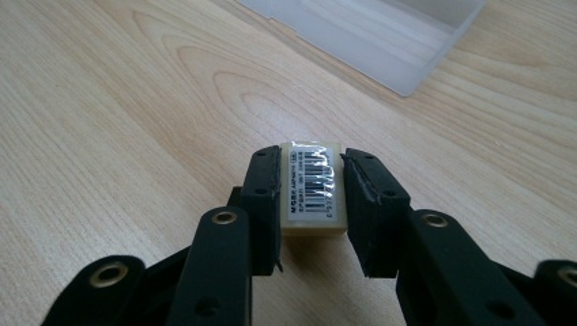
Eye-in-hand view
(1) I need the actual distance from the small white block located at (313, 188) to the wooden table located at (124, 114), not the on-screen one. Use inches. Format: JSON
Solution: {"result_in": 4.1}
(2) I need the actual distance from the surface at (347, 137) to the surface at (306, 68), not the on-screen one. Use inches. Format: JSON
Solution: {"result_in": 1.9}
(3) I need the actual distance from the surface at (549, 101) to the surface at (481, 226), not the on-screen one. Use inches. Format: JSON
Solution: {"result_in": 3.3}
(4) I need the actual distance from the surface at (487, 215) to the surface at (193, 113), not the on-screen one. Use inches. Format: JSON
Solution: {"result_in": 5.4}
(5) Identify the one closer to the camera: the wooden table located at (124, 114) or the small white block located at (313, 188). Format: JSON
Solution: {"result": "small white block"}
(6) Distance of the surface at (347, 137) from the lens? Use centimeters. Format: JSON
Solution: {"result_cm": 13.7}
